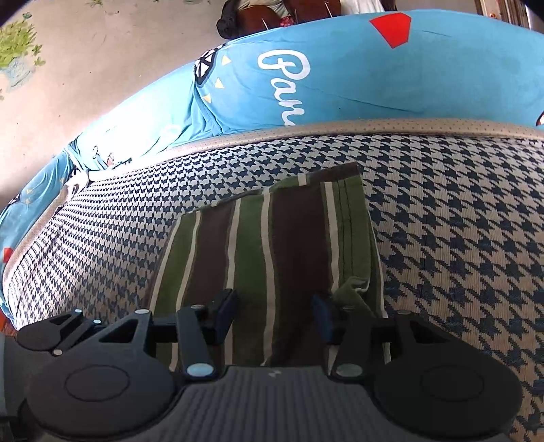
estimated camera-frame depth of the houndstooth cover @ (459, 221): 16.7 cm
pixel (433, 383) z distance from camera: 4.5 cm
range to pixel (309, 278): 15.1 cm
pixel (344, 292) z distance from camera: 12.4 cm
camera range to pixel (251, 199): 20.7 cm
